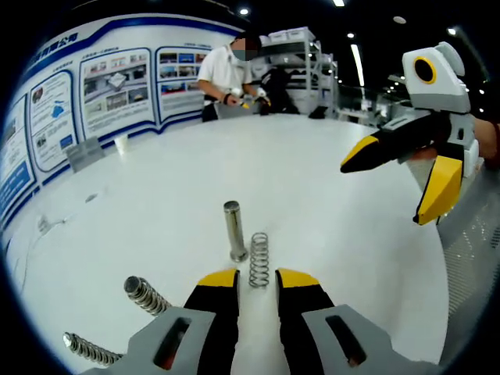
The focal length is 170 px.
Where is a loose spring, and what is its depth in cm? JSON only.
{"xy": [258, 253], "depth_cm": 14.1}
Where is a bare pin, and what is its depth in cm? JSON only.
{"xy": [233, 230], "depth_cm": 12.2}
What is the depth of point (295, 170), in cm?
30.5
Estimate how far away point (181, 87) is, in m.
1.79
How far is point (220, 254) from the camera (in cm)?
14.7
